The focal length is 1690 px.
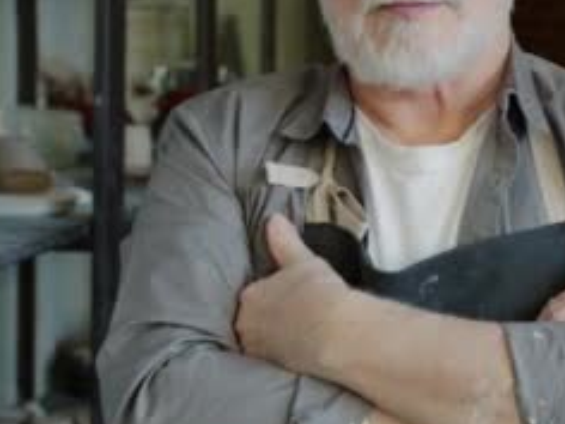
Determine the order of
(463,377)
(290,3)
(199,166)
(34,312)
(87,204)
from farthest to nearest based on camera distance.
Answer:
(290,3)
(34,312)
(87,204)
(199,166)
(463,377)

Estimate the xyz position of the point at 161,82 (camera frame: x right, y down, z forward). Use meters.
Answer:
(-0.27, -0.28, 3.71)

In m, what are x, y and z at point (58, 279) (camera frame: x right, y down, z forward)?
(-0.51, 0.15, 3.87)

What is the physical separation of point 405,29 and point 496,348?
0.38 meters

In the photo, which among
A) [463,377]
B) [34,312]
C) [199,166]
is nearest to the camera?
[463,377]

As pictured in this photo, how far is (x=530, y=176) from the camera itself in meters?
1.76

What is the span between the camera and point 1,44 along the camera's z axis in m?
3.53

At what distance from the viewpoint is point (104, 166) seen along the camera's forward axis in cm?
270

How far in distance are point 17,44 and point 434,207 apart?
6.50 feet

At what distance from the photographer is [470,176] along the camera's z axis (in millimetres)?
1801

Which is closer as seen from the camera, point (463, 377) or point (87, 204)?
point (463, 377)

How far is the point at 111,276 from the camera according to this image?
9.02ft

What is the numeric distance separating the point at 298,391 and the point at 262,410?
0.12ft

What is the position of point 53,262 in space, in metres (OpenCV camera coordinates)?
(-0.52, 0.11, 3.85)

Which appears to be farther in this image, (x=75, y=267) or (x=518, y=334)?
(x=75, y=267)

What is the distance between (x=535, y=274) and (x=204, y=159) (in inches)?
14.7

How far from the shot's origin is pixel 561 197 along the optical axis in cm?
176

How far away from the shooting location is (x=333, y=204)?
178 cm

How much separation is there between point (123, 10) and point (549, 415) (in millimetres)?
1363

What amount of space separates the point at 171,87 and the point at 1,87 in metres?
0.39

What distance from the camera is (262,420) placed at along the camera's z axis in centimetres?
156

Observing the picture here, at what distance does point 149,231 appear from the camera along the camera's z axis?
1750 mm
